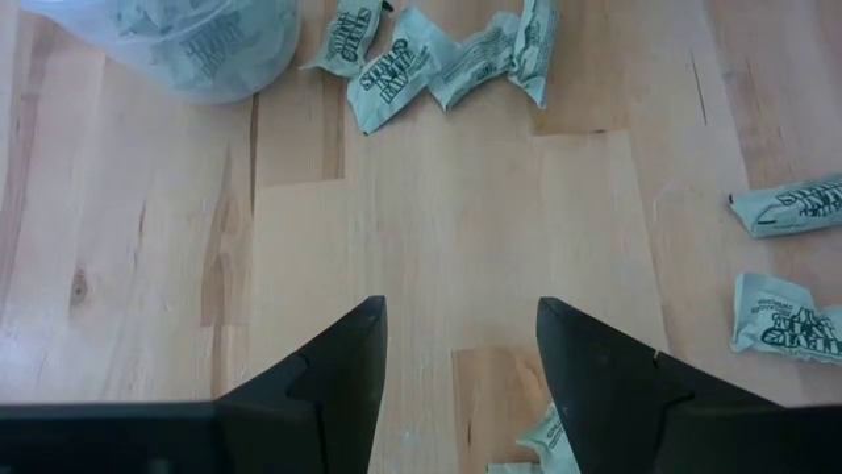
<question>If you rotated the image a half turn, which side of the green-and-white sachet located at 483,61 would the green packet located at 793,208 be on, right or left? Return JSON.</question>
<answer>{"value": "left"}</answer>
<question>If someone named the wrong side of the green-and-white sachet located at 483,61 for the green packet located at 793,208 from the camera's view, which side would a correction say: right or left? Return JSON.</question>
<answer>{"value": "right"}</answer>
